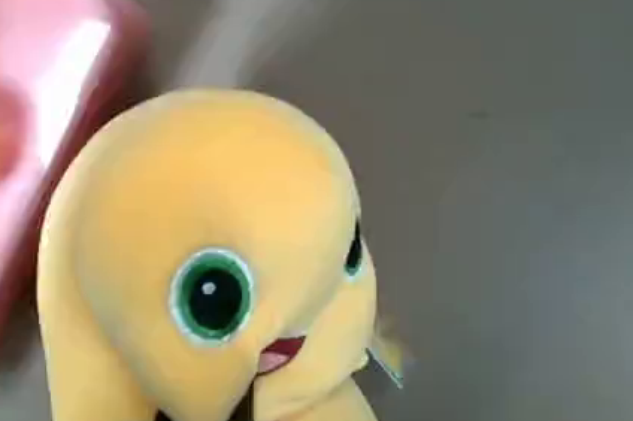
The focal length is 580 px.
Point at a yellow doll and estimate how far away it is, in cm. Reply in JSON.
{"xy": [206, 267], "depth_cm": 13.8}
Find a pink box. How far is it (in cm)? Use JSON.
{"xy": [44, 21], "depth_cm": 23.3}
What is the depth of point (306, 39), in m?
0.306
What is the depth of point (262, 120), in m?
0.154
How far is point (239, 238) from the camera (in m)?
0.140
